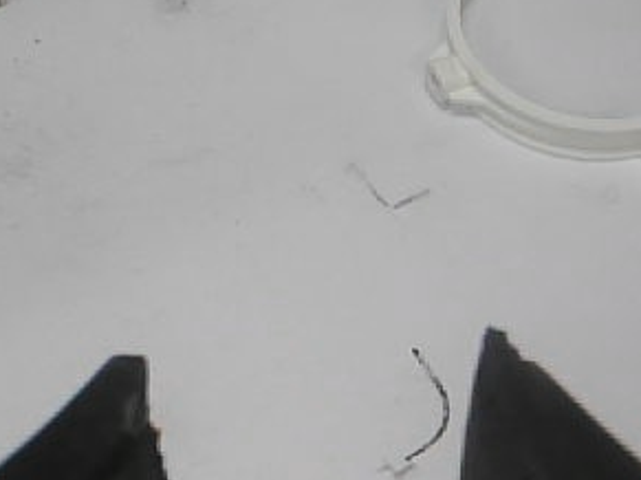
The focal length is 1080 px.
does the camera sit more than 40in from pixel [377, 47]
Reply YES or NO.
NO
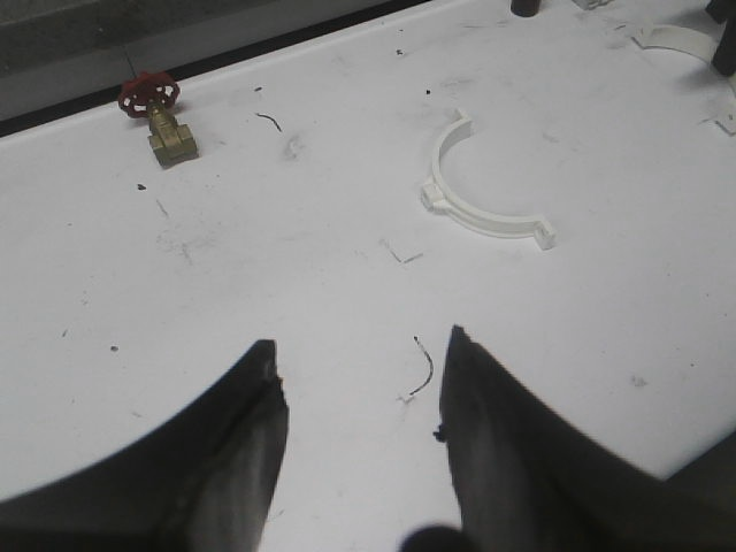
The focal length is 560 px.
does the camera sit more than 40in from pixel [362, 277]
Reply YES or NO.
NO
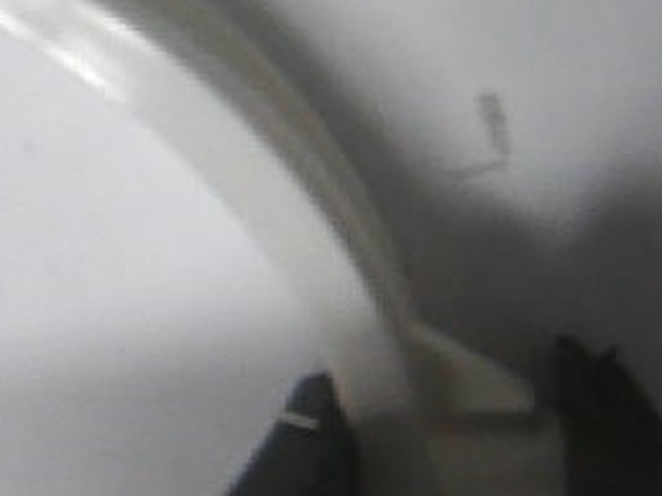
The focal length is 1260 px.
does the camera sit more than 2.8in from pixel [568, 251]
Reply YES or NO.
YES
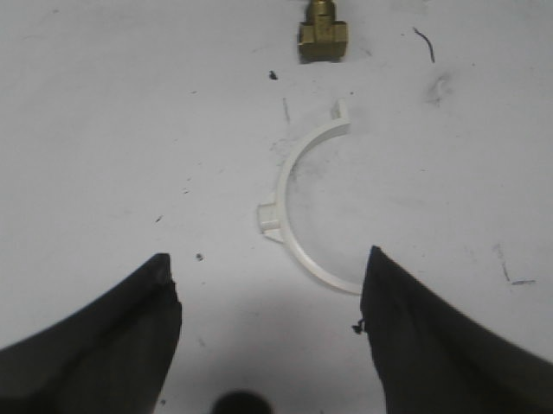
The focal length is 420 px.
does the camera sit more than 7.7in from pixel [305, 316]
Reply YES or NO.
YES
